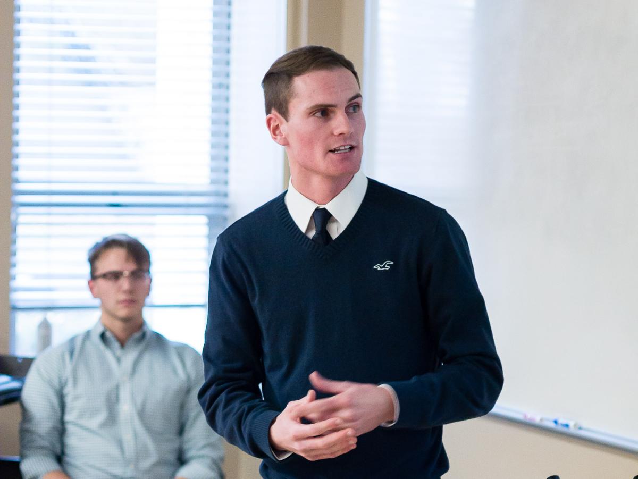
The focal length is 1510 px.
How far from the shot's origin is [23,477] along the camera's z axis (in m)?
4.91

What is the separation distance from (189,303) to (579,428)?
2.64m

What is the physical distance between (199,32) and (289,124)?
397 centimetres

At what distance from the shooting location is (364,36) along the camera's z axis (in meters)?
6.42

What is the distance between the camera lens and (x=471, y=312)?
2.72 metres

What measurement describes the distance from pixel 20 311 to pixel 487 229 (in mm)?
2203

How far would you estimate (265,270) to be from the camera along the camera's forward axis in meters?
2.92

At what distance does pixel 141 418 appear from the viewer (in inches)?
203

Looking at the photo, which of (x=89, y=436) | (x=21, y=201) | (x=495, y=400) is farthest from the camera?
(x=21, y=201)

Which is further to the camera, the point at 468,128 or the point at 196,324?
the point at 196,324

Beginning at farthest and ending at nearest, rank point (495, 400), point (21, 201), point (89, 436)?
1. point (21, 201)
2. point (89, 436)
3. point (495, 400)

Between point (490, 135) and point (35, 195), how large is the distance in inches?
87.9

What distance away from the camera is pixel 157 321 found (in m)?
6.80

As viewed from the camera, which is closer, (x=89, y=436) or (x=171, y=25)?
(x=89, y=436)

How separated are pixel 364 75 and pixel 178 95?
0.91 meters

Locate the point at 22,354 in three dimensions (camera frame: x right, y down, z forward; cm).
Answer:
(-123, 48, 625)

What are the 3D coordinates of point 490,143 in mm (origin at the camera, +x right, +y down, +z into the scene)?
(595, -334, 5246)

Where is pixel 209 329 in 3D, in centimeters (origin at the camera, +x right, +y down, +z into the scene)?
(-22, 18, 301)

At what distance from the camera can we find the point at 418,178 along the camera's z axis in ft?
19.3

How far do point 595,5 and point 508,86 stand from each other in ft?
2.22

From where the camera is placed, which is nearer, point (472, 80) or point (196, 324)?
point (472, 80)

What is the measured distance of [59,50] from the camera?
6504 mm

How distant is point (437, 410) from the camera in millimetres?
2529
